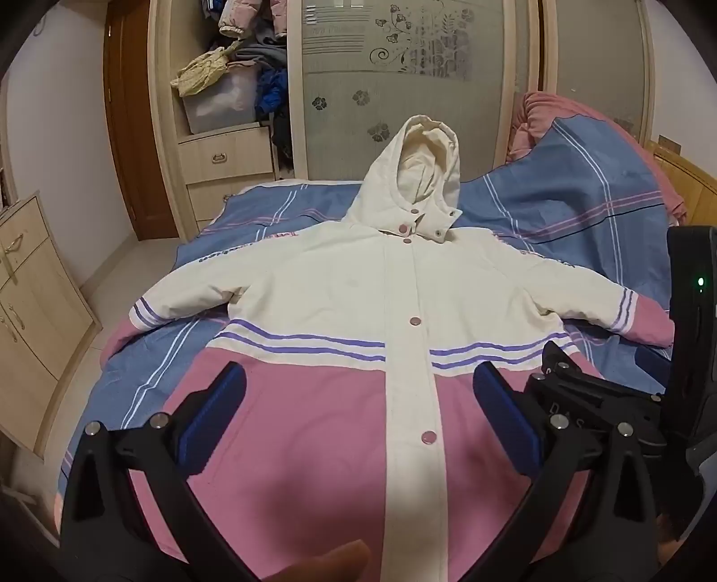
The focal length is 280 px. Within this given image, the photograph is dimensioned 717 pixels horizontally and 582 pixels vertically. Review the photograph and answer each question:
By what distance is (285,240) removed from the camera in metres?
0.475

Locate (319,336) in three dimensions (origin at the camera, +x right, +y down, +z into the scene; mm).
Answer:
(-45, 62, 319)

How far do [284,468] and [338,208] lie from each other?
0.555m

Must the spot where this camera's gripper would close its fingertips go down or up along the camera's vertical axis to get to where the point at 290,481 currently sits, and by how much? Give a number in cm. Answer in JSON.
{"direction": "down", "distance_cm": 13.2}

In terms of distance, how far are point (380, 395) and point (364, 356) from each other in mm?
52

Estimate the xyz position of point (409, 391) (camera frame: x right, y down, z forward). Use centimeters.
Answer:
(5.3, 11.2, 26.6)

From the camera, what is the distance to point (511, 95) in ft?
2.305

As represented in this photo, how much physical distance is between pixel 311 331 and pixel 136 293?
4.739 ft

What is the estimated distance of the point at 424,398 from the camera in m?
0.259

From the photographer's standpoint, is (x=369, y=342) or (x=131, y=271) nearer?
(x=369, y=342)

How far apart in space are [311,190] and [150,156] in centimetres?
135.5

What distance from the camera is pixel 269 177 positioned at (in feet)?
3.220

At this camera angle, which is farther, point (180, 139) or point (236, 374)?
point (180, 139)

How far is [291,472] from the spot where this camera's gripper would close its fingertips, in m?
0.151

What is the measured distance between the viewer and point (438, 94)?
2.444 ft

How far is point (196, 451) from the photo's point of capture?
63 millimetres

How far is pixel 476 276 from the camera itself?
0.411 meters

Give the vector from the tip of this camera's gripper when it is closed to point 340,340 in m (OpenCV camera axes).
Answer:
(-0.020, 0.031, 0.188)

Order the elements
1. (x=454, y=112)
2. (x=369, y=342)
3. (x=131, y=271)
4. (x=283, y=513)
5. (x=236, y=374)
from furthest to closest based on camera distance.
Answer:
(x=131, y=271), (x=454, y=112), (x=369, y=342), (x=283, y=513), (x=236, y=374)

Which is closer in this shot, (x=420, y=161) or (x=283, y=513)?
(x=283, y=513)

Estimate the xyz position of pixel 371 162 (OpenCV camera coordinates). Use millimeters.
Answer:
(49, -434, 909)

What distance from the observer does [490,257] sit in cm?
44.4

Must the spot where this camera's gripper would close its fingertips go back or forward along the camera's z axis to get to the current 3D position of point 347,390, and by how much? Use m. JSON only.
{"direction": "forward", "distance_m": 0.135}

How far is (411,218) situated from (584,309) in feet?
1.123

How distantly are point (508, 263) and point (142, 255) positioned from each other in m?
2.020

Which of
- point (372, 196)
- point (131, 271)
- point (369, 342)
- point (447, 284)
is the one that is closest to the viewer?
point (369, 342)

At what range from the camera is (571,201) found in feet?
1.595
